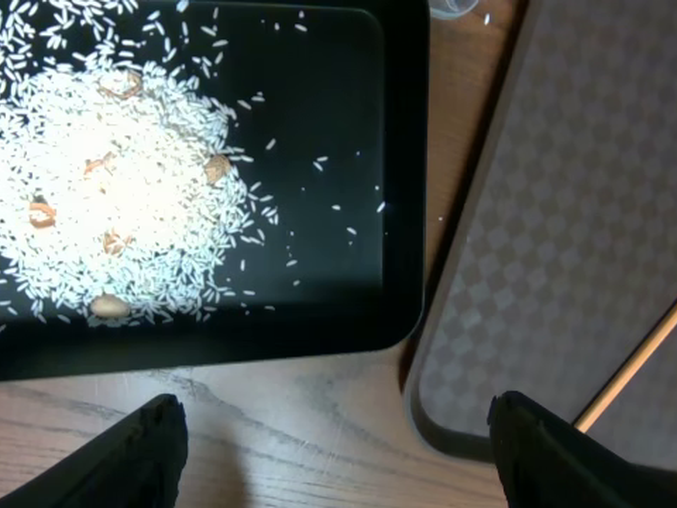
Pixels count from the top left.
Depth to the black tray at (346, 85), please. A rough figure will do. 0.25 m
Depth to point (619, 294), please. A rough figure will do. 0.30 m
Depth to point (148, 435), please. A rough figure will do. 0.08 m
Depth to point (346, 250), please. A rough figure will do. 0.26 m
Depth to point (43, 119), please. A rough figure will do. 0.22 m
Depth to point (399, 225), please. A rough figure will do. 0.25 m
